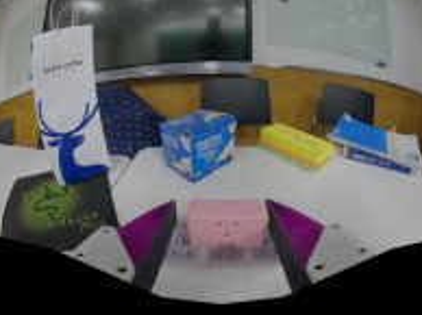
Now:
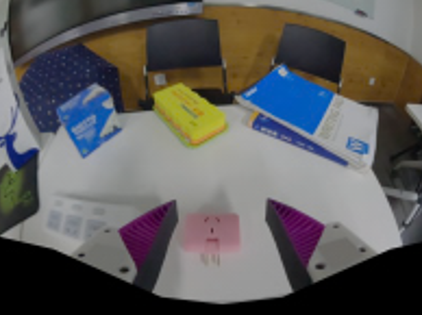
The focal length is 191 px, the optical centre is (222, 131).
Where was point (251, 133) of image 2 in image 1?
[344, 162]
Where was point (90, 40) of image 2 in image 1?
[135, 85]
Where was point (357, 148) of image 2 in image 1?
[414, 158]
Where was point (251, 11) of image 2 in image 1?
[291, 73]
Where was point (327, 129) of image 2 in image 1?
[392, 151]
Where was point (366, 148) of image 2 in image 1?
[418, 158]
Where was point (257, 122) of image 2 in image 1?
[350, 152]
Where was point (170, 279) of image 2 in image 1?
hidden
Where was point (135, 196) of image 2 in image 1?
hidden
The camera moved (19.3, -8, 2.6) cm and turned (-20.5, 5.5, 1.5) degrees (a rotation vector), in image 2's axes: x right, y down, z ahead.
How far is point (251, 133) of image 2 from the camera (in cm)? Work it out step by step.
Same point in image 1: (344, 162)
Lens distortion: too large to triangulate
Depth ≈ 36.2 cm
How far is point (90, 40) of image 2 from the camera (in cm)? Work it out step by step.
Same point in image 1: (135, 85)
Lens distortion: too large to triangulate
Depth ≈ 102.7 cm
